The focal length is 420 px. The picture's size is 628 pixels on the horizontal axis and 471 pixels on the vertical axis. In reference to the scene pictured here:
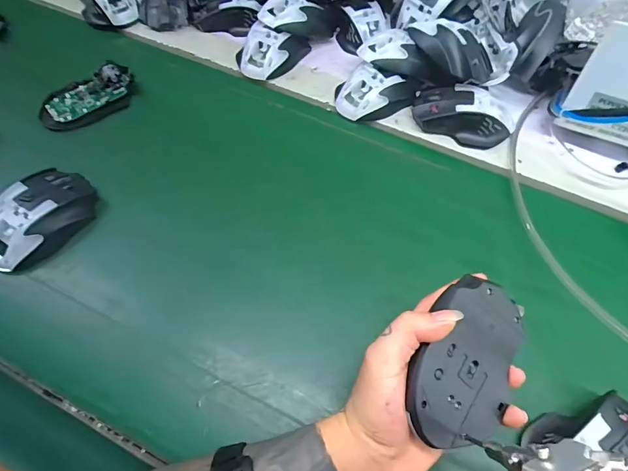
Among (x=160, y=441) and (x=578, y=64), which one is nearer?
(x=160, y=441)

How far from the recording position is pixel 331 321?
392 millimetres

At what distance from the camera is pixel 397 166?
0.46 metres

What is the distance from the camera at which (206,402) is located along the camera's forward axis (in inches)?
14.08

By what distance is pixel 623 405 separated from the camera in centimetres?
33.5

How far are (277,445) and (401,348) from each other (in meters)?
0.11

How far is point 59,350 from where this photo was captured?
1.226 feet

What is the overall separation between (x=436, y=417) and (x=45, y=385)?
1.070 ft

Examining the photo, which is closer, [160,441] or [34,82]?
[160,441]

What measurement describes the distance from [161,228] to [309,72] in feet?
0.91

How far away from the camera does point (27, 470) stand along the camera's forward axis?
1.058 ft

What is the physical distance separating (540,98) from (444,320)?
40.3cm

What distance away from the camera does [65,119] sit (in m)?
0.49

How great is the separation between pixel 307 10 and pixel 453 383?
47.5 cm

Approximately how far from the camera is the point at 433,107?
479 mm

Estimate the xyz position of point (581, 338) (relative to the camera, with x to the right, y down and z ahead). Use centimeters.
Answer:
(25.3, 9.8, 39.2)

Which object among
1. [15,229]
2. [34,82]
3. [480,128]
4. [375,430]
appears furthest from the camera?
[34,82]

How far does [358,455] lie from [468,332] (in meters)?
0.11

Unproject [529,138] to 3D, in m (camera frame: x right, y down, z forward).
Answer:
(0.251, -0.113, 0.483)

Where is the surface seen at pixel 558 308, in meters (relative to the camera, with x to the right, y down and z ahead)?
(0.237, 0.071, 0.403)

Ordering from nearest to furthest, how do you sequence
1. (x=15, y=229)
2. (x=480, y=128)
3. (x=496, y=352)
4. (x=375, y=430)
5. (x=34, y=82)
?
(x=375, y=430) → (x=496, y=352) → (x=15, y=229) → (x=480, y=128) → (x=34, y=82)

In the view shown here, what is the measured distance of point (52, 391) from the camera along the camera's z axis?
0.37 meters
